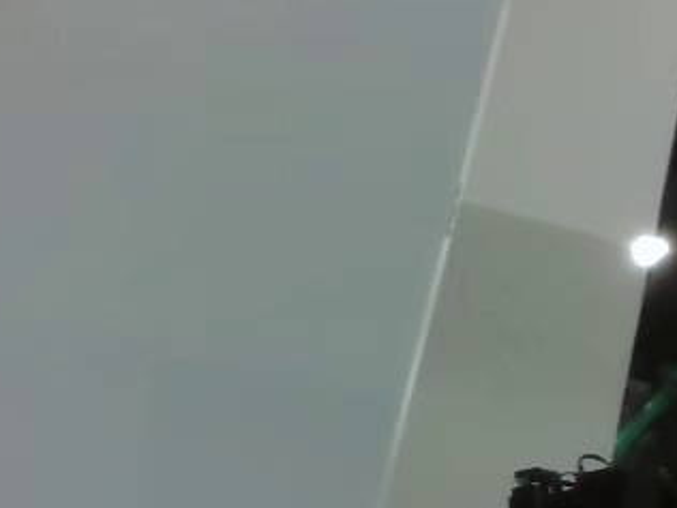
deeper of the spot at pixel 438,65 and the spot at pixel 35,363 ... the spot at pixel 438,65
the spot at pixel 125,71 depth estimate ... 925 mm
further back: the spot at pixel 450,202 or the spot at pixel 465,350 ... the spot at pixel 465,350
farthest of the spot at pixel 183,288 and the spot at pixel 570,172 ... the spot at pixel 570,172
distance between the spot at pixel 570,172 and the spot at pixel 465,350 ... 328 mm
